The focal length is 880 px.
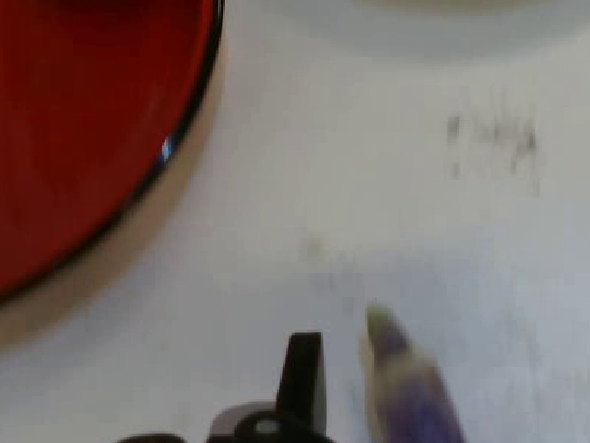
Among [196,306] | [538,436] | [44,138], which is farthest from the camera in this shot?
[44,138]

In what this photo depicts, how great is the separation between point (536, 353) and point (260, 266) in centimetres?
10.5

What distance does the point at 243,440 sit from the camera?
12.6cm

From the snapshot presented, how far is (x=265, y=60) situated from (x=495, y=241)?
0.119 m

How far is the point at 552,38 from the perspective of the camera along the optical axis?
0.345 meters

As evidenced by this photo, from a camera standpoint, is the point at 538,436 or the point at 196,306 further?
the point at 196,306

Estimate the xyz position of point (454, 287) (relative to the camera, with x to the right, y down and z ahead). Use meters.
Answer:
(0.058, 0.024, 0.318)

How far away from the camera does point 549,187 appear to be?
12.77 inches

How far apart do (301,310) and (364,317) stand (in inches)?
0.91

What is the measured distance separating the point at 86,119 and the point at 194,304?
0.090 metres

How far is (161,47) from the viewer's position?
0.364 m

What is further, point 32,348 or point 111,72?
point 111,72

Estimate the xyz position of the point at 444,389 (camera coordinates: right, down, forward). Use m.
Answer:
(0.047, 0.053, 0.277)

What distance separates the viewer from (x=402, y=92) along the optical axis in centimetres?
34.6

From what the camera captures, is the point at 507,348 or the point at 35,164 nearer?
the point at 507,348

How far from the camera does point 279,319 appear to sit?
0.323 m

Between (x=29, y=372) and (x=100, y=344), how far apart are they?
0.087 ft

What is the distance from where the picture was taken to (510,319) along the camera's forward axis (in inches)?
12.23

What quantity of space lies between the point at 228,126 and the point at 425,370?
0.433ft

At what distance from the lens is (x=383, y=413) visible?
11.00 inches

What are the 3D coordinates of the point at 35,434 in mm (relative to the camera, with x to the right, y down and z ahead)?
(-91, 75, 324)

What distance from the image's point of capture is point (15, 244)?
0.344 m

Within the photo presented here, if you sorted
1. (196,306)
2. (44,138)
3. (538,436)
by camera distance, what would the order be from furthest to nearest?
(44,138), (196,306), (538,436)
